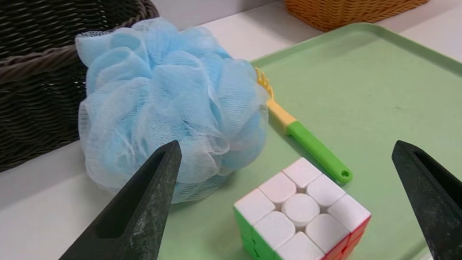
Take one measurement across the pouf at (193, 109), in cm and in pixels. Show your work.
Physical span ~ 11.6 cm
Edges: (78, 114), (265, 106)
Span in the image = sqrt((265 - 78)**2 + (114 - 106)**2) = 187 px
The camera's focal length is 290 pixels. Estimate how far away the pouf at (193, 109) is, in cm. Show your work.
Distance = focal length * physical span / span in the image = 290 * 11.6 / 187 = 18.0 cm
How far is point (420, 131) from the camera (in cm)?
27.1
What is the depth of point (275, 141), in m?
0.267
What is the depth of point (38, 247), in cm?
21.1
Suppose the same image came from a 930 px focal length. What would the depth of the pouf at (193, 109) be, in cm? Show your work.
Distance = focal length * physical span / span in the image = 930 * 11.6 / 187 = 57.7 cm
